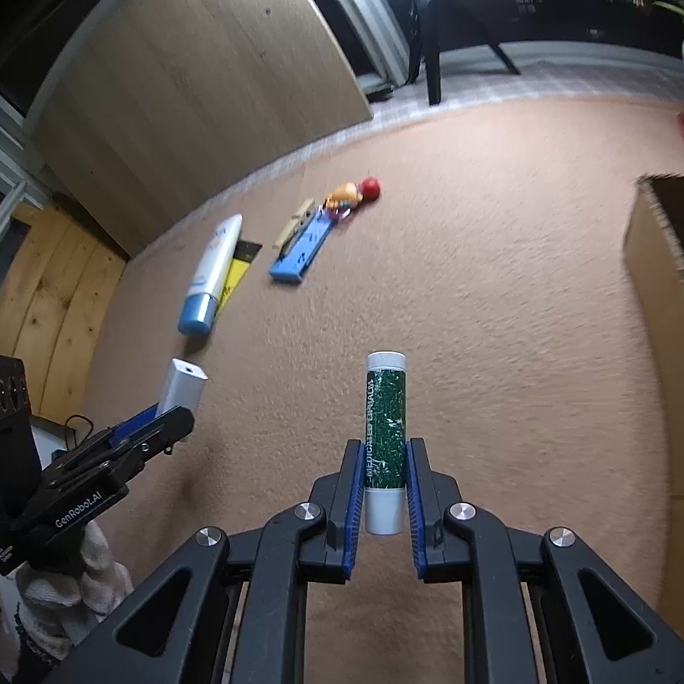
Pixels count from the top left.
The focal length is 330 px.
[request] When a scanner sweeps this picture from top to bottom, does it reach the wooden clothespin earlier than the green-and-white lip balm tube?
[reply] Yes
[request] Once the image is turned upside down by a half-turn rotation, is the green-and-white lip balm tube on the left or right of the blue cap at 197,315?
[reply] Left
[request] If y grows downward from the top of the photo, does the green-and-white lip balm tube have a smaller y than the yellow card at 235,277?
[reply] No
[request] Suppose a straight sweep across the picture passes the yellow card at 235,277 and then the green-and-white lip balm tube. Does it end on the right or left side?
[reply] Right
